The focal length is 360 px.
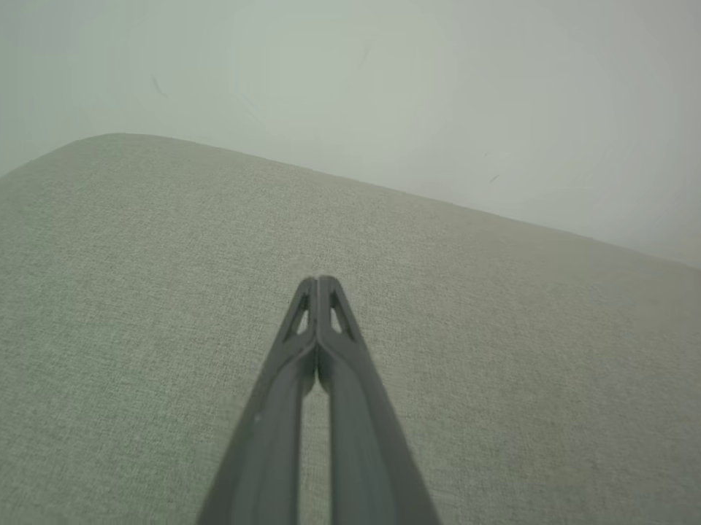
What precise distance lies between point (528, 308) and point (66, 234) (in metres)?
0.382

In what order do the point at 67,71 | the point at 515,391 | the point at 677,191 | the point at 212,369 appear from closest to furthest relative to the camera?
1. the point at 212,369
2. the point at 515,391
3. the point at 67,71
4. the point at 677,191

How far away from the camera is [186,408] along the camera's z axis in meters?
0.175

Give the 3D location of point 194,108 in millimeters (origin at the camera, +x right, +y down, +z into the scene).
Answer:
(-260, -260, 575)

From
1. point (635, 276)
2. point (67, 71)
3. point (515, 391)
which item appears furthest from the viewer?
point (67, 71)

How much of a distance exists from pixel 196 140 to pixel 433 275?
1.640 ft

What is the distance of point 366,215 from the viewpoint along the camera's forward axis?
0.381 meters

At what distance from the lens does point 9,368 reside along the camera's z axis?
16.1cm

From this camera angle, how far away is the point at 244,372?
199 mm

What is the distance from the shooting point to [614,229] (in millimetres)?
697

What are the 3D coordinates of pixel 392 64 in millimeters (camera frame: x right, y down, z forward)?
(62, -298, 548)

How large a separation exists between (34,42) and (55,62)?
4.1 centimetres

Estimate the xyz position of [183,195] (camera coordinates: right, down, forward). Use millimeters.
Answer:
(-159, -65, 325)

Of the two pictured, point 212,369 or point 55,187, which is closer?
point 212,369

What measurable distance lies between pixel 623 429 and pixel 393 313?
0.563 ft

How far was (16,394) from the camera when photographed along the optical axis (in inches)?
6.00

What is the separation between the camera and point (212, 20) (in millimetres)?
510

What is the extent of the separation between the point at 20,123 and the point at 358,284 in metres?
0.735

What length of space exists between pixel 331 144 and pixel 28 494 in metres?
0.580

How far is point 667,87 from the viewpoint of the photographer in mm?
564

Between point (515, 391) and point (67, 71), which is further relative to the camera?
point (67, 71)

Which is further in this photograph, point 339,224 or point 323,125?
point 323,125

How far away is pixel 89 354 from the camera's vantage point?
0.588 feet
